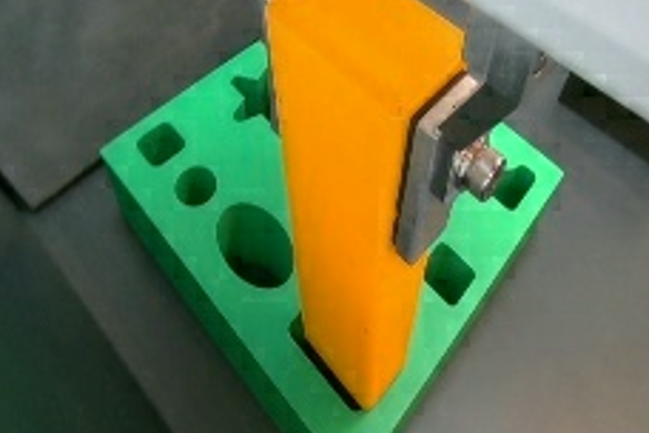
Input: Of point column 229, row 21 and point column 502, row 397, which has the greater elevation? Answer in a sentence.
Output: Point column 229, row 21 is higher.
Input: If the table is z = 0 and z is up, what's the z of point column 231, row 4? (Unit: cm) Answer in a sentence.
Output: Its height is 2.9 cm.
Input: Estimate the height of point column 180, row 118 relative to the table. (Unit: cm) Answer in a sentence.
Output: It's 4.9 cm up.
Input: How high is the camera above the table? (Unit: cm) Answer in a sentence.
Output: It's 27.0 cm up.
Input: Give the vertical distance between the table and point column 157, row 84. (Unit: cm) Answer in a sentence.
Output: It's 1.6 cm up.
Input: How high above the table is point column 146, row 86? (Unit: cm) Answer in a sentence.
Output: Its height is 1.8 cm.
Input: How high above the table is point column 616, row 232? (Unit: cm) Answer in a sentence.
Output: It's 0.0 cm up.
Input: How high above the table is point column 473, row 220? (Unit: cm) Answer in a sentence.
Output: Its height is 4.9 cm.
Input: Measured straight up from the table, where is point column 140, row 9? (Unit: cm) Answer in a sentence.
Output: It's 5.1 cm up.
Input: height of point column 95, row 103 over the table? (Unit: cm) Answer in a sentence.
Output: Its height is 2.5 cm.
